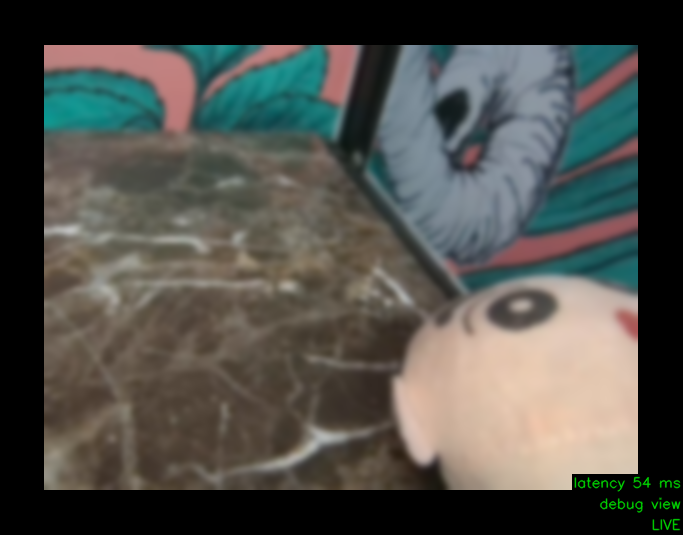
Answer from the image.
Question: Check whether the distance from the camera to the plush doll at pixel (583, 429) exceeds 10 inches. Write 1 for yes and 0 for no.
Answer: 0

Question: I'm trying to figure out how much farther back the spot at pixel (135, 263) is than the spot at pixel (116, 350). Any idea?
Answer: 2.0 inches

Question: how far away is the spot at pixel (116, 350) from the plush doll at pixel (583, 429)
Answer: 7.7 inches

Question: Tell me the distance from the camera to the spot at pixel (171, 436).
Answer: 7.1 inches

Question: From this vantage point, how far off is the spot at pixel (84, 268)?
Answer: 9.6 inches

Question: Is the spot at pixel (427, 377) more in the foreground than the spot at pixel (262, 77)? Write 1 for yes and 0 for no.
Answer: 1

